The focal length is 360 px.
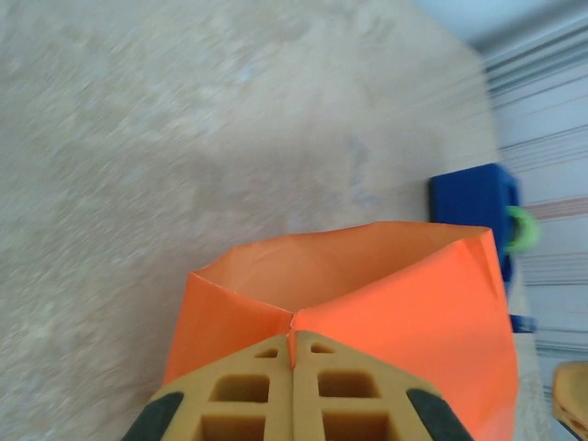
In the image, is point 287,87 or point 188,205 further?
point 287,87

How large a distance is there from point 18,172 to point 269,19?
181 mm

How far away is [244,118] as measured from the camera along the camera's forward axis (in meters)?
0.211

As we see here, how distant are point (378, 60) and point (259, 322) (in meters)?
0.305

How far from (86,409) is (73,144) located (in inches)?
4.09

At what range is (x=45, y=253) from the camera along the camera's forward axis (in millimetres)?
133

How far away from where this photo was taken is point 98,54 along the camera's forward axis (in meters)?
0.158

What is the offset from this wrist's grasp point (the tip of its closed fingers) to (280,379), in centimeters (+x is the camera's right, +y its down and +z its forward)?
(-0.3, -0.3, -2.6)

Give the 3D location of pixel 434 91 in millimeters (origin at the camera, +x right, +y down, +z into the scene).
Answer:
(166, -146, 411)

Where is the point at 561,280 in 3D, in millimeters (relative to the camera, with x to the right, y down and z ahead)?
(431, 99, 562)

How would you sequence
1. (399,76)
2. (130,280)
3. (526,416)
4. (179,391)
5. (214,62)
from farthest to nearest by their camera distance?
(526,416), (399,76), (214,62), (130,280), (179,391)

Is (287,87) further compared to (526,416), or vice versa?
(526,416)

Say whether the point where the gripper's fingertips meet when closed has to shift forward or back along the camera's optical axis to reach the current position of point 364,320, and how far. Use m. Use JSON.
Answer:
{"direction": "forward", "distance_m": 0.032}

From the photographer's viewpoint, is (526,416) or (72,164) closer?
(72,164)

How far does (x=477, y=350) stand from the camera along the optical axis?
0.545 ft

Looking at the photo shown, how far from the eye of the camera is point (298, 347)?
81 mm

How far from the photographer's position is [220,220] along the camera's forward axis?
0.188 meters

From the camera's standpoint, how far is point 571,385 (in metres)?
0.200

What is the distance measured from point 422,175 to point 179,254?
0.884 ft

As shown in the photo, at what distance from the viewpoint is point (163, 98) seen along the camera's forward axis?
177 mm

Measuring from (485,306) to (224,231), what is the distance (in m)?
0.137

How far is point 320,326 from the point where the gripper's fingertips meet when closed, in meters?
0.020

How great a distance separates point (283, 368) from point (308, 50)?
245 millimetres

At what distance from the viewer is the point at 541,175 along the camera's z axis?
578mm

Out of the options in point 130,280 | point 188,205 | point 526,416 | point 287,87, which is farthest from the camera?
point 526,416

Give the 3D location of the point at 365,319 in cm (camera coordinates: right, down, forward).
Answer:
(2.6, 3.6, 12.6)

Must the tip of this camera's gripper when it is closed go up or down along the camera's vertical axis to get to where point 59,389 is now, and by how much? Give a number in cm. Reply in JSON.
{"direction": "down", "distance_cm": 2.8}
